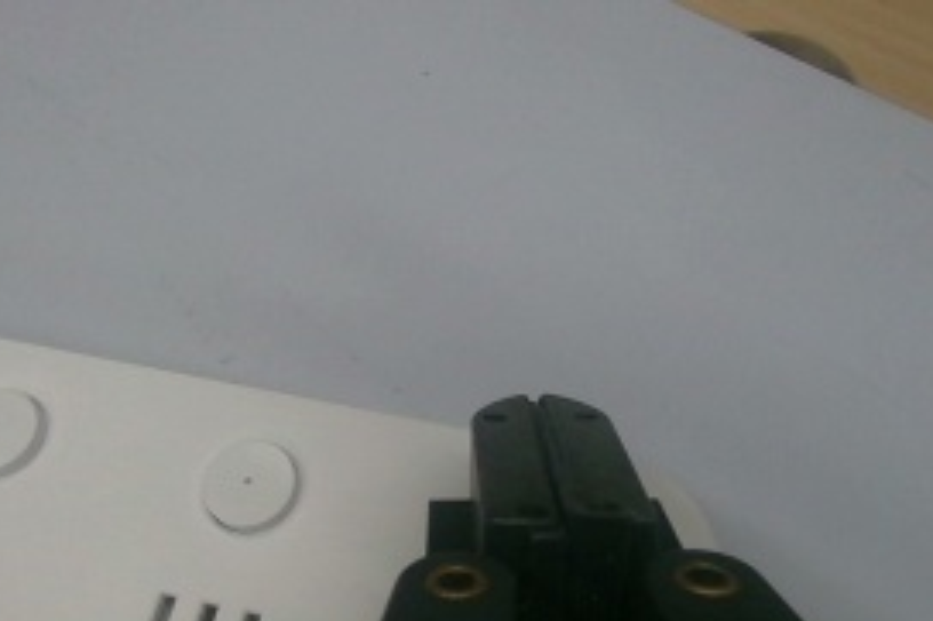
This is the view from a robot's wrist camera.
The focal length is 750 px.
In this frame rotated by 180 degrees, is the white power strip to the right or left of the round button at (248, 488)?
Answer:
Right
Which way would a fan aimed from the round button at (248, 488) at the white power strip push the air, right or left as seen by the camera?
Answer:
Left
